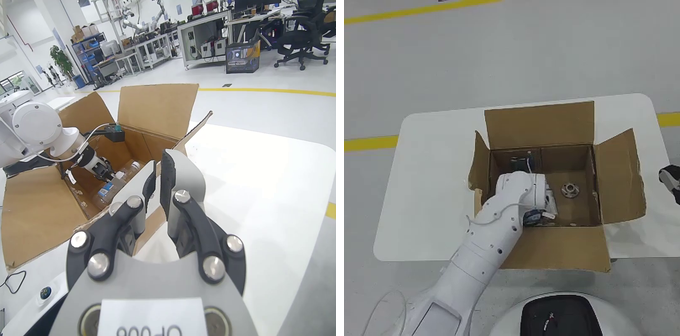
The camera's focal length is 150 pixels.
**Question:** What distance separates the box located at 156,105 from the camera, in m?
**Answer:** 0.378 m or so.

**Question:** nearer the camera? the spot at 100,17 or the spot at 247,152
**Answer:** I'd say the spot at 247,152.

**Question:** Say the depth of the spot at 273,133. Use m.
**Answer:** It's about 1.380 m away.

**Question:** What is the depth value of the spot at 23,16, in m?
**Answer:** Roughly 4.233 m from the viewpoint.

